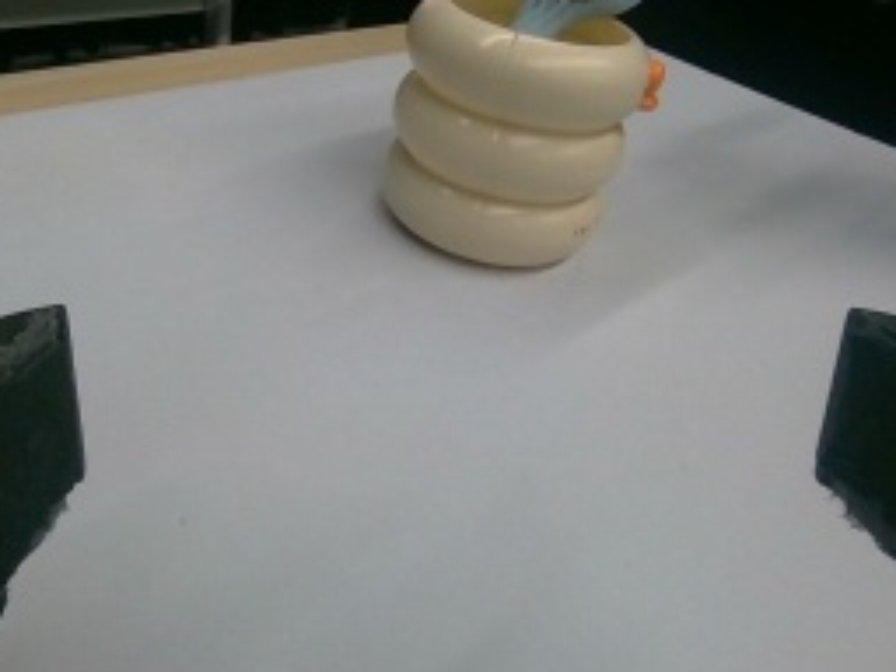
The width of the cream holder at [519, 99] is 9.7 centimeters.
